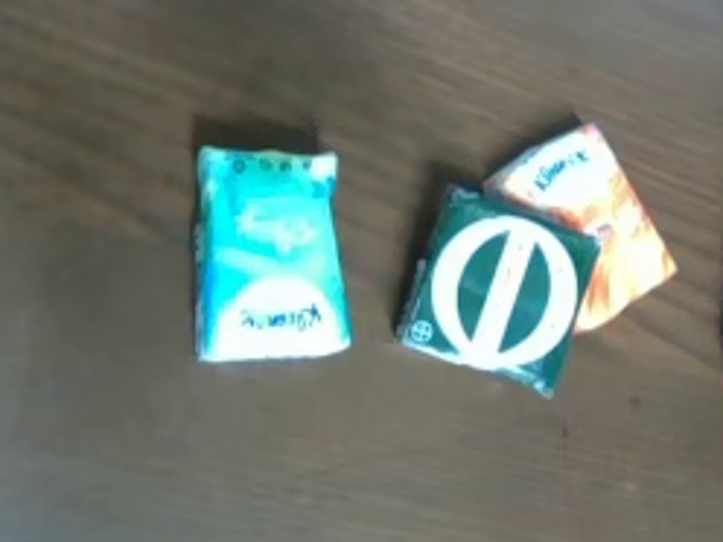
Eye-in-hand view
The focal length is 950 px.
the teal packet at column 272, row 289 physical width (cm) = 5
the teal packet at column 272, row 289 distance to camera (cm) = 33
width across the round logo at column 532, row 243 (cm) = 5
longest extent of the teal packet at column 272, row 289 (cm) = 7
